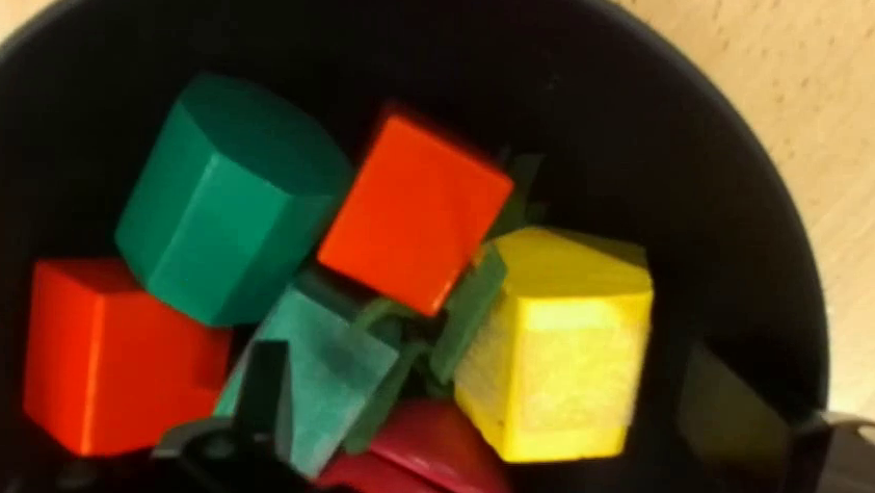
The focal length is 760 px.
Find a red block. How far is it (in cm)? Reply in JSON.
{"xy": [121, 368], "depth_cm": 15.9}
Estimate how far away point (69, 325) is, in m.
0.158
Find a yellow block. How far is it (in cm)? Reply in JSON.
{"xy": [562, 368], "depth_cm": 15.2}
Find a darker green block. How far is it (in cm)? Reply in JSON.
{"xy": [227, 201], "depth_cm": 14.5}
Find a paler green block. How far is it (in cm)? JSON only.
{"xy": [330, 380], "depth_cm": 16.3}
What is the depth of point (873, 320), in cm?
18.8
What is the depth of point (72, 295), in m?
0.156
